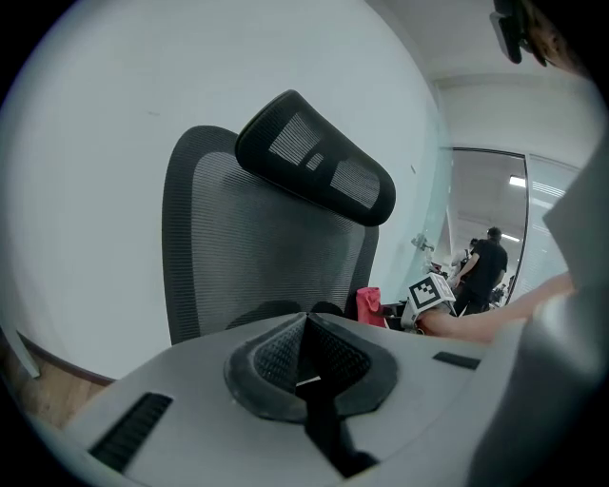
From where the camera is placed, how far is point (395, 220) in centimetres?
66.4

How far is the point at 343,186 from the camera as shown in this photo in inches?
10.71

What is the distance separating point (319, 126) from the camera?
209 millimetres

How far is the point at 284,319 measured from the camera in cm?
9.4

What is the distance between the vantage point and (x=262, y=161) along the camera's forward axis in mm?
178

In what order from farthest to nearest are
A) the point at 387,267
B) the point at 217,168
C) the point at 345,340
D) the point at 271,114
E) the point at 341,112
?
1. the point at 387,267
2. the point at 341,112
3. the point at 217,168
4. the point at 271,114
5. the point at 345,340

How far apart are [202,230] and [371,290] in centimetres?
39.4

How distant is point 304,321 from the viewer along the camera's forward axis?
9.8 cm

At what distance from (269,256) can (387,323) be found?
314mm

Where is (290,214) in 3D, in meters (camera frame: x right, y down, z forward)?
(-0.028, -0.053, 0.261)

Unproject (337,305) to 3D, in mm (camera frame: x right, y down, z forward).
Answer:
(80, 159, 344)

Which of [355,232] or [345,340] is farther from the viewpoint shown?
[355,232]

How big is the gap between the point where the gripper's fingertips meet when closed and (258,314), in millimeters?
167

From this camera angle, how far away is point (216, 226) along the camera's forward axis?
19.5 cm

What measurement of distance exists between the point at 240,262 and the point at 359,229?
30.0 centimetres

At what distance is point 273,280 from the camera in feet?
0.821

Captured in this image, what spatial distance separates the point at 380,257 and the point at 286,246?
56.2cm

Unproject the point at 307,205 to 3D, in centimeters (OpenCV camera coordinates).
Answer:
(0.4, -7.4, 27.7)

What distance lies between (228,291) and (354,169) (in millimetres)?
330

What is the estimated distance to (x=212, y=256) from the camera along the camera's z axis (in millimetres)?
193

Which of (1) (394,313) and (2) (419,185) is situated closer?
(1) (394,313)

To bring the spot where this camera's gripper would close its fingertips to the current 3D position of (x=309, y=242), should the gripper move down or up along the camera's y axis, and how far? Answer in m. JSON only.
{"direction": "up", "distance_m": 0.056}

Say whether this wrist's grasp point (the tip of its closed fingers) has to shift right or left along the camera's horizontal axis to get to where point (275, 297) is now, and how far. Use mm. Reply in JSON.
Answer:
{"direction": "left", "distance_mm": 64}

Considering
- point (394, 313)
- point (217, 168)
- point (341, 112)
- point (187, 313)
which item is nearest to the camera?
point (187, 313)

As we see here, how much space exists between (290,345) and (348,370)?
40 millimetres

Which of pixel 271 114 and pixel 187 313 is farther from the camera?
pixel 187 313

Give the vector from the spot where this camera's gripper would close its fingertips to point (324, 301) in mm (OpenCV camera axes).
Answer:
(34, 83, 206)
